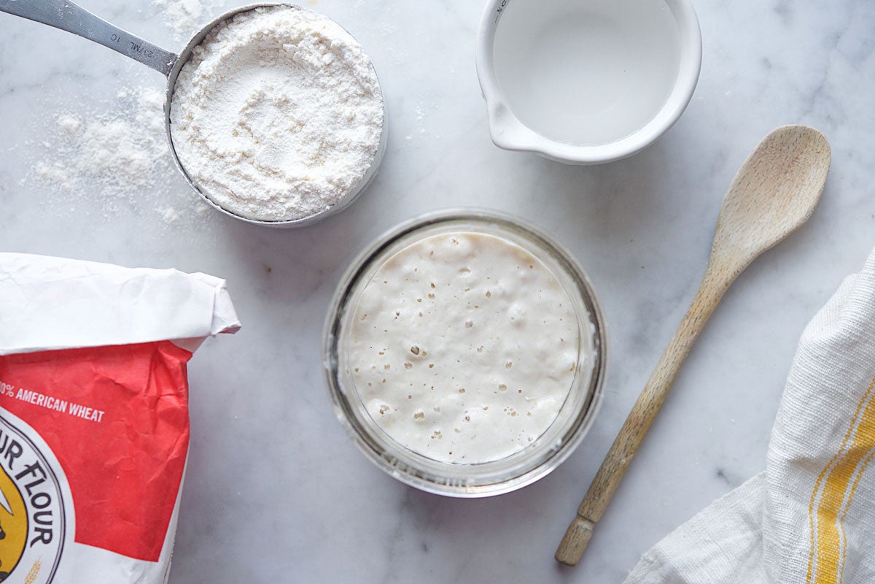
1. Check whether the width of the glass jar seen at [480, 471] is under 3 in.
Nope.
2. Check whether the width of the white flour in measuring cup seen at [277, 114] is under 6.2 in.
Yep.
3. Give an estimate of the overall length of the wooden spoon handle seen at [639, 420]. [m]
0.132 m.
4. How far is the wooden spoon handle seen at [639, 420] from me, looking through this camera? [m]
0.436 m.
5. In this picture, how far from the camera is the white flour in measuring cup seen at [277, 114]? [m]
0.425 m.
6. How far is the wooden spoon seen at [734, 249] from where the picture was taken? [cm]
44.0 cm.
